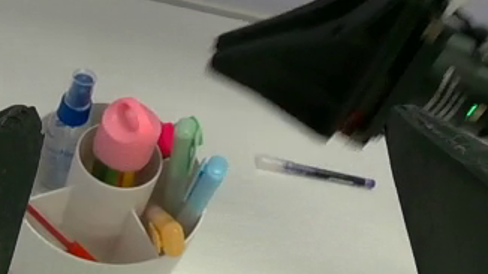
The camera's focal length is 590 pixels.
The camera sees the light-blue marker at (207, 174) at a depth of 40 centimetres.
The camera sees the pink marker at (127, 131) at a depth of 40 centimetres.
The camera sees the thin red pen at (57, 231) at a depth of 41 centimetres.
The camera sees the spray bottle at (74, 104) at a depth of 42 centimetres.
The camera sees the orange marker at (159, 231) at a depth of 39 centimetres.
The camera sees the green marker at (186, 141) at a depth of 43 centimetres.
